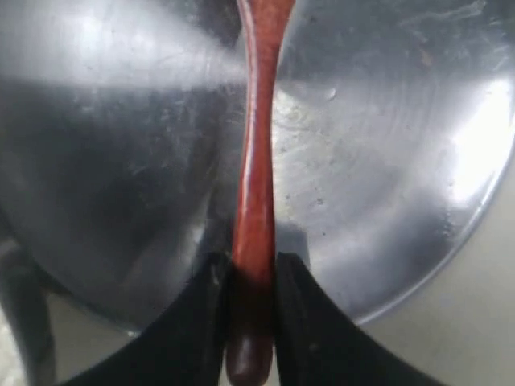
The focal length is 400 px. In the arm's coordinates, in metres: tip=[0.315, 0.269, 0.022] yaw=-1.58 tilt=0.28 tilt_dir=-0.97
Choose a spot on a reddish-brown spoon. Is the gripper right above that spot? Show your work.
Reddish-brown spoon: pixel (263, 16)
Spot straight below the gripper: (254, 281)
Error right in the picture: about 0.002 m
Error up in the picture: about 0.077 m
Picture right, in the arm's axes = (cos(yaw), sin(yaw)) = (cos(-1.58), sin(-1.58)) = (-0.009, -1.000)
Picture up, in the arm's axes = (-sin(yaw), cos(yaw)) = (1.000, -0.009)
Move = error right * picture right + error up * picture up = 0.002 * (-0.009, -1.000) + 0.077 * (1.000, -0.009) = (0.077, -0.003) m
Target = tip + move = (0.315, 0.269) + (0.077, -0.003) = (0.392, 0.266) m
Length of the move = sqrt(0.077^2 + (-0.003)^2) = 0.077 m
Lined up (within 0.02 m)? 0.077 >= 0.02, so no
